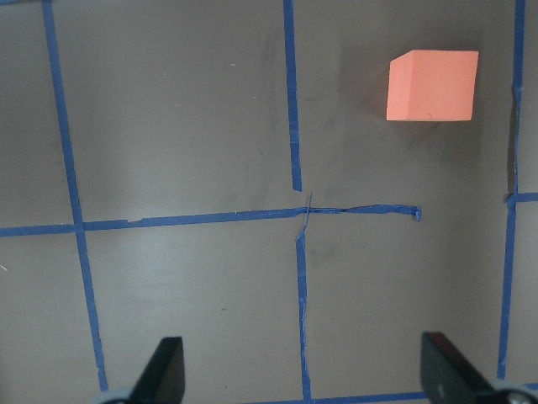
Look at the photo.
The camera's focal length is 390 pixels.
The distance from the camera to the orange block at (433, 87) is 0.35 m.
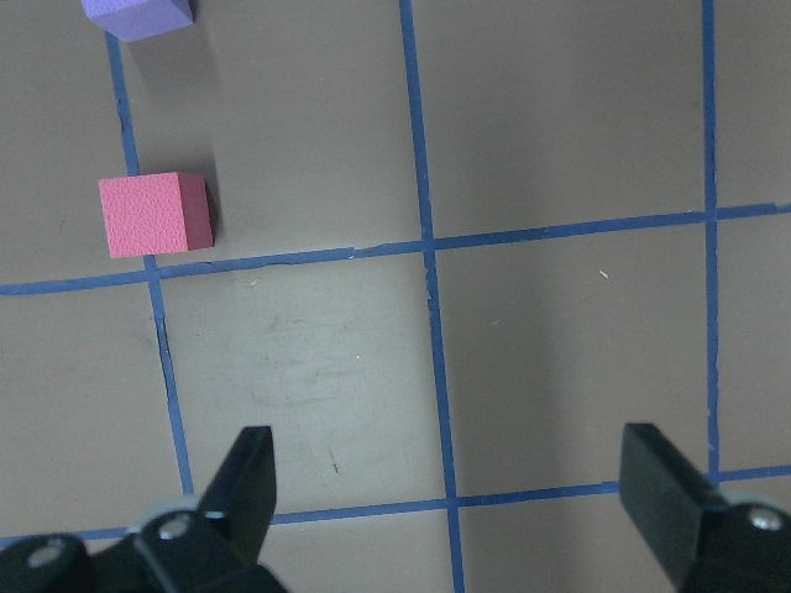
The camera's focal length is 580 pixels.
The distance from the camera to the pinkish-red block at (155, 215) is 0.43 m.
